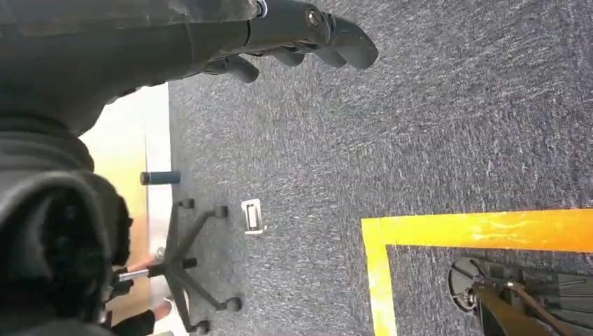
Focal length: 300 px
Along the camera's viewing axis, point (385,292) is 0.701 meters out.
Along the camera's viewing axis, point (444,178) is 0.603 meters out.
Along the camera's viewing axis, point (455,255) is 0.581 meters out.
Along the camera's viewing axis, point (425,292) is 0.625 meters out.
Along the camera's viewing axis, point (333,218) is 0.835 meters out.
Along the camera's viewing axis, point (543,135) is 0.481 meters out.
